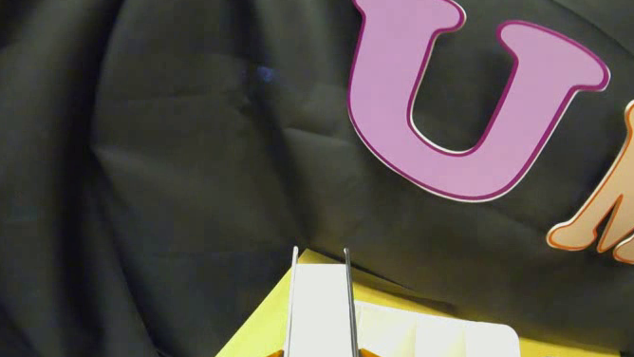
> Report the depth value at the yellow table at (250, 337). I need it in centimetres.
45.6 cm
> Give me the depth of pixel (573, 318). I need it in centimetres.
41.3 cm
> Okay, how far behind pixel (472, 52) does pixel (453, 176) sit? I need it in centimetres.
8.4 cm
